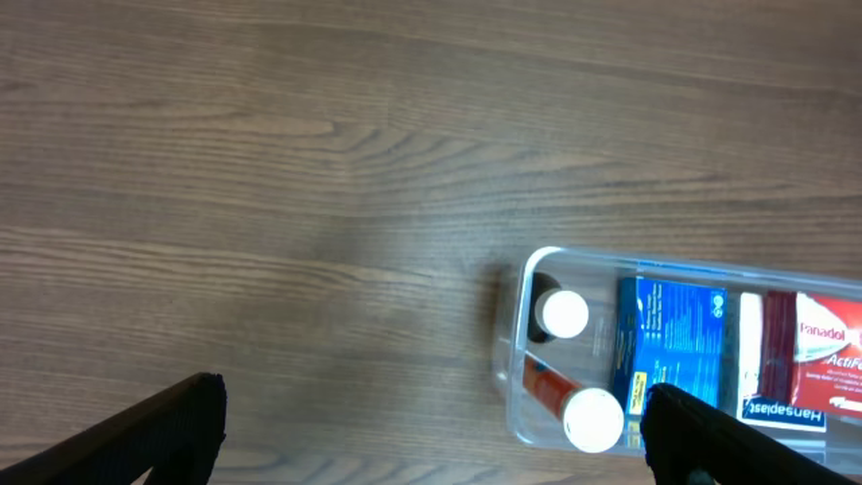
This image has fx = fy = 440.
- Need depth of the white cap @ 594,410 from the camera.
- about 23.9cm
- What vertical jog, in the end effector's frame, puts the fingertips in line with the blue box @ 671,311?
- down 13.7cm
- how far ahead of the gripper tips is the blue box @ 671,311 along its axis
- about 22.9cm
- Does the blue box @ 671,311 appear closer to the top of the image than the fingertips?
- yes
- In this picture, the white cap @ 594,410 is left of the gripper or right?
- right
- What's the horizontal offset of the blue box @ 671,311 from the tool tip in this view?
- right 19.7cm
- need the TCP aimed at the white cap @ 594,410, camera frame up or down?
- down
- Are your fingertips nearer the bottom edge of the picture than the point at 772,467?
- no
